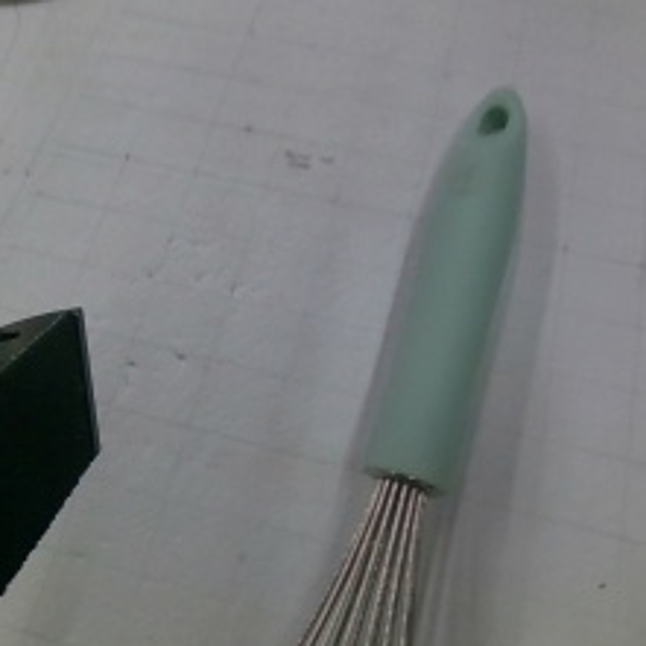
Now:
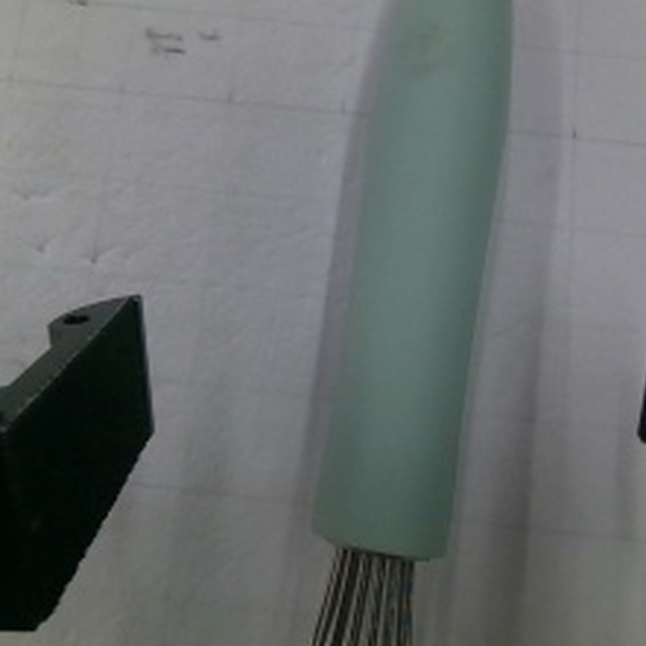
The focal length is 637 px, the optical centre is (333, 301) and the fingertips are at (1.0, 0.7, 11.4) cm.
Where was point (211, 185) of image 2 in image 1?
[317, 252]
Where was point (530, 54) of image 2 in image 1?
[539, 194]
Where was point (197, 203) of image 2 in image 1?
[305, 262]
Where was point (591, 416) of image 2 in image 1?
[561, 437]
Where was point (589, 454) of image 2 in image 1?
[557, 463]
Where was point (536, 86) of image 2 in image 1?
[541, 214]
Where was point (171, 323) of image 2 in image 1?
[278, 336]
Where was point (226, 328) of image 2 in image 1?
[314, 345]
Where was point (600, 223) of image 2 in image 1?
[579, 308]
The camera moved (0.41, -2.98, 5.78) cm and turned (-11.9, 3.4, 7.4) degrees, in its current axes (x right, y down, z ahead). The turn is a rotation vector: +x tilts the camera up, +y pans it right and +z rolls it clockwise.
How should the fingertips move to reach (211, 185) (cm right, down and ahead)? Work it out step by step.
Match in image 1: (317, 252)
Lens distortion: small
Corrected for the turn = (317, 252) rotated by (11.9, -3.4, -7.4) degrees = (262, 120)
Disparity in y = 120 - 185 = -65 px
Pixels from centre = 120 - 301 = -181 px
Depth = (focal length · move down - pixels from centre · move ahead) / disparity = (637 · (-2.98) - (-181) · 5.78) / (-65) = (-1898.26 - (-1046.18)) / (-65) = -852.08 / (-65) = 13.1 cm
Right of the camera = (x - centre x) · depth / focal length = (211 - 333) · 13.1 / 637 = -2.5 cm
Down from the camera = (y - centre y) · depth / focal length = (185 - 301) · 13.1 / 637 = -2.4 cm
Offset = (right, down, depth) - fingertips = (-2.5, -2.4, 13.1) - (1.0, 0.7, 11.4) = (-3.5, -3.1, 1.7) cm
Would closing now pinch that exact spot? no
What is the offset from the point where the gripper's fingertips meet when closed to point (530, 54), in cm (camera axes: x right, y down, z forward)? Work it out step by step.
Match in image 1: (539, 194)
Lens distortion: small
Corrected for the turn = (539, 194) rotated by (11.9, -3.4, -7.4) degrees = (485, 29)
Disparity in x = 485 - 530 = -45 px
Pixels from centre = 485 - 333 = 152 px
Depth = (focal length · move right - pixels from centre · move ahead) / disparity = (637 · 0.41 - 152 · 5.78) / (-45) = (261.17 - 878.56) / (-45) = -617.39 / (-45) = 13.7 cm
Right of the camera = (x - centre x) · depth / focal length = (530 - 333) · 13.7 / 637 = 4.2 cm
Down from the camera = (y - centre y) · depth / focal length = (54 - 301) · 13.7 / 637 = -5.3 cm
Offset = (right, down, depth) - fingertips = (4.2, -5.3, 13.7) - (1.0, 0.7, 11.4) = (3.2, -6.0, 2.3) cm
Would closing now pinch that exact spot? no
